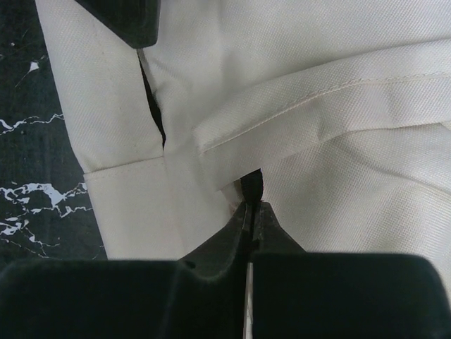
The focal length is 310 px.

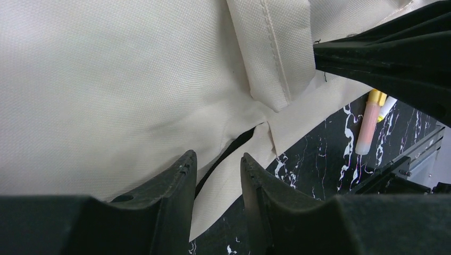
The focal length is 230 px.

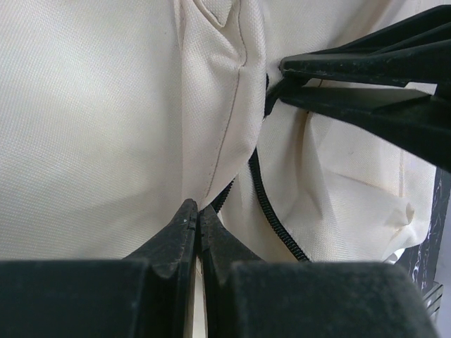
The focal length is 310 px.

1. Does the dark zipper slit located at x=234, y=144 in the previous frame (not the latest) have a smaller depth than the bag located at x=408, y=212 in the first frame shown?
no
